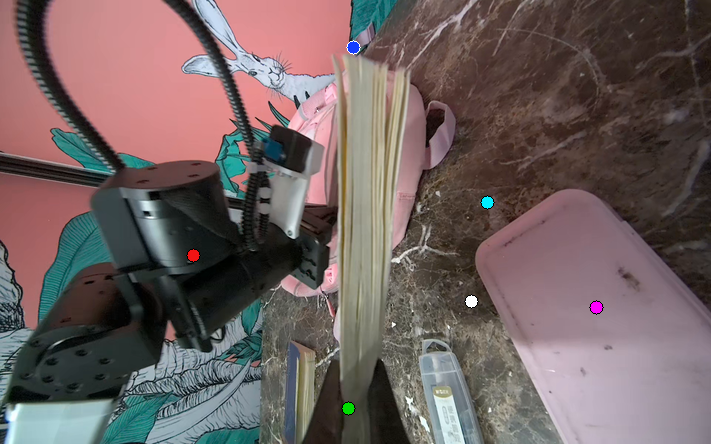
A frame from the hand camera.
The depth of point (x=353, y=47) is 49.6 cm.
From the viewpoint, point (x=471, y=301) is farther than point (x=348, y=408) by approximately 16.5 cm.
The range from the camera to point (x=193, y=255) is 16.7 cm.
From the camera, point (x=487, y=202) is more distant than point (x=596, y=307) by 9.3 cm.
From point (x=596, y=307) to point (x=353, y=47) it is 54.0 cm.
